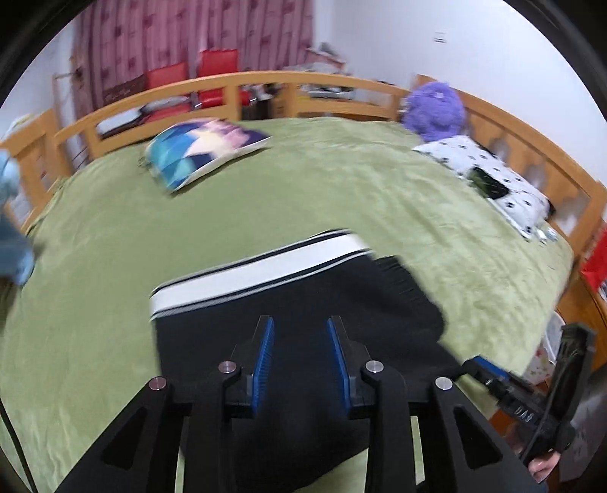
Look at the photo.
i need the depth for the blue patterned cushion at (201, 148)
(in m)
Approximately 0.532 meters.
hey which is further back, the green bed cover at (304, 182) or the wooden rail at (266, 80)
The wooden rail.
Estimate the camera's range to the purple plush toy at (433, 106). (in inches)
Approximately 34.6 inches.
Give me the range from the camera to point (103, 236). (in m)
Approximately 0.401 meters.
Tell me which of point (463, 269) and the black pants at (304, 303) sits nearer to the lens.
The black pants at (304, 303).
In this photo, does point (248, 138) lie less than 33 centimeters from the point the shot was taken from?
No.
